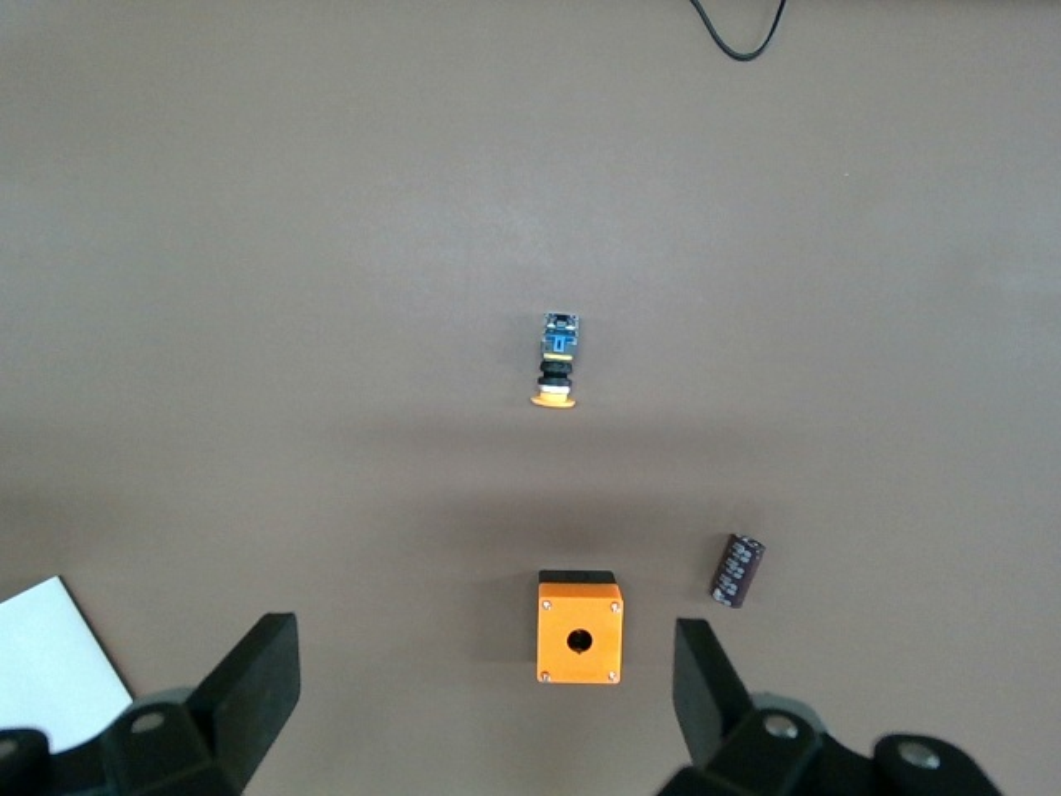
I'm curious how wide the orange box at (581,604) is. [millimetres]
Approximately 73 millimetres.
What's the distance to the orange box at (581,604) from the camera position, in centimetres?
Approximately 55.2 centimetres.
